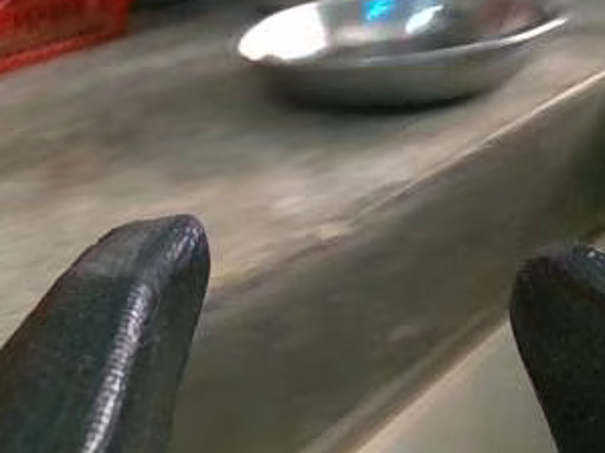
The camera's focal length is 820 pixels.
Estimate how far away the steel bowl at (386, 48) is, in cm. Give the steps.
Actual size: about 14.0 cm
Edge pixels: (246, 60), (544, 35)
Size in the image = sqrt((544 - 246)^2 + (60 - 35)^2) = 299 px
Distance = focal length * actual size / size in the image = 820 * 14.0 / 299 = 38.4 cm
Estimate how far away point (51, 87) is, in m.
0.50
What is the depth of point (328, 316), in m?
0.29
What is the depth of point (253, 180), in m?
0.32
